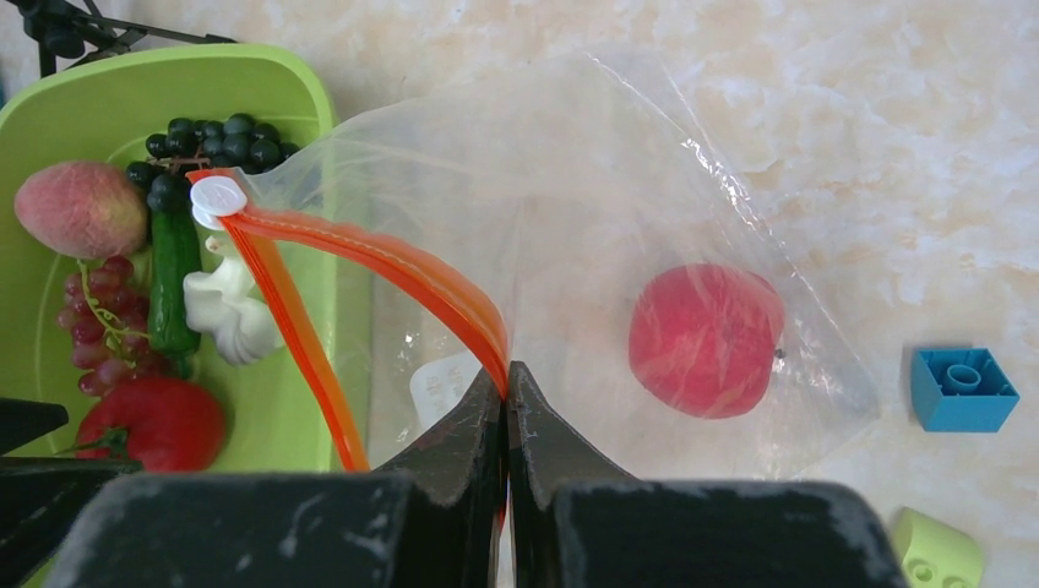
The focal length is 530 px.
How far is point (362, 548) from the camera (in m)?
0.030
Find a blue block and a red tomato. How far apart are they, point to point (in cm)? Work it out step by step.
Blue block: pixel (964, 395), depth ≈ 25.8 cm
Red tomato: pixel (157, 423), depth ≈ 33.0 cm
Difference across the image ≈ 44.9 cm
Depth difference = 33.0 - 25.8 = 7.2 cm
Total distance = sqrt(difference across the image^2 + depth difference^2) = sqrt(44.9^2 + 7.2^2) = 45.5 cm
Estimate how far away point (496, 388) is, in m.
0.120
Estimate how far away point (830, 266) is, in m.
0.296
